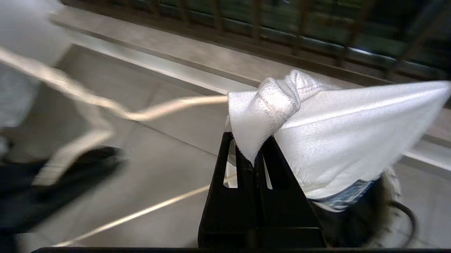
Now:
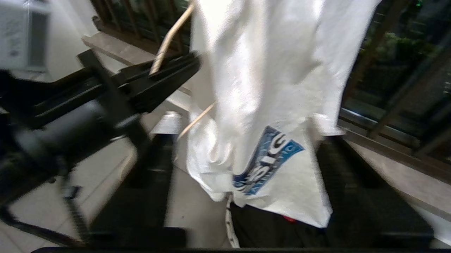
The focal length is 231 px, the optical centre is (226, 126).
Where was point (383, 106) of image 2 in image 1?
[401, 38]
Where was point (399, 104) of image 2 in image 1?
[423, 32]
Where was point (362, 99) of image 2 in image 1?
[374, 34]
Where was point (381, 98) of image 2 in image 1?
[397, 29]
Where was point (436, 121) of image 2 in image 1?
out of view
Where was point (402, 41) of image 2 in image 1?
out of view
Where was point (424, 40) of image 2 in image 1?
out of view
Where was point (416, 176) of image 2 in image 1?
[441, 114]
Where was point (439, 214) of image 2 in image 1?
out of view
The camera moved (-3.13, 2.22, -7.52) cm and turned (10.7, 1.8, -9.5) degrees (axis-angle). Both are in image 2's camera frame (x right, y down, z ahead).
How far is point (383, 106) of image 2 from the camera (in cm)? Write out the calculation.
Match in image 1: (401, 38)
Lens distortion: small
Corrected for the turn = (401, 38) rotated by (-10.7, -1.8, 9.5) degrees = (391, 113)
Shift in x = 391 − 383 = 8 px, too small to triangulate
Depth by eye ≈ 64.8 cm
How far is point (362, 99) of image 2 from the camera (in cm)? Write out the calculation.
Match in image 1: (374, 34)
Lens distortion: small
Corrected for the turn = (374, 34) rotated by (-10.7, -1.8, 9.5) degrees = (367, 105)
Shift in y = 105 − 99 = 6 px, too small to triangulate
Depth by eye ≈ 66.2 cm
